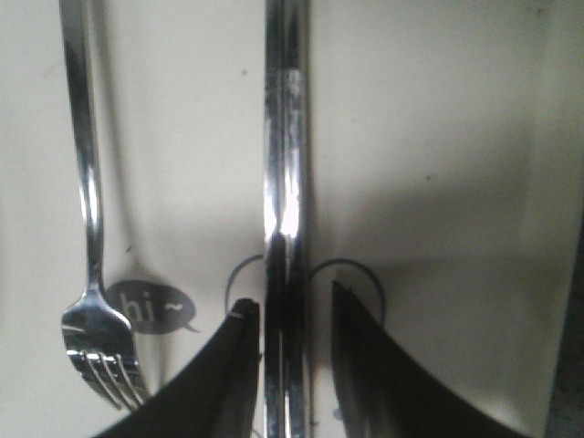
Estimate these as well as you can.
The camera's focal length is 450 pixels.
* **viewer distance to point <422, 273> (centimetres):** 12
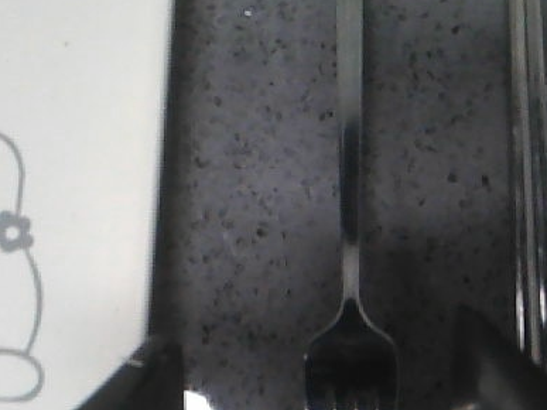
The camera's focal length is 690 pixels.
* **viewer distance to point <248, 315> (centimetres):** 19
